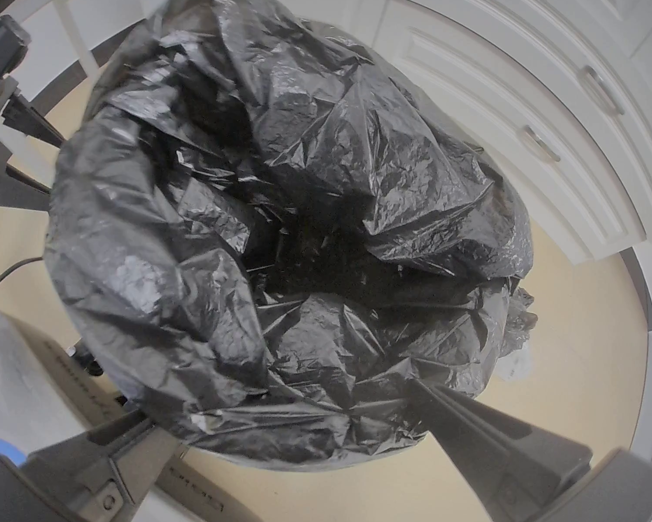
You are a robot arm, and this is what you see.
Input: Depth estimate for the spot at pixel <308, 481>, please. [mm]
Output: 237 millimeters.
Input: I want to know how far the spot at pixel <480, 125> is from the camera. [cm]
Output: 40.2 centimeters.
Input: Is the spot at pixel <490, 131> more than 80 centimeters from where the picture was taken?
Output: No.
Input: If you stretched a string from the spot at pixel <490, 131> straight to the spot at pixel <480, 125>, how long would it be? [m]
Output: 0.025 meters.
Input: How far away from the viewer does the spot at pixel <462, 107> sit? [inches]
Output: 15.5 inches.
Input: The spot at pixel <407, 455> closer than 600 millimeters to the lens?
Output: Yes.
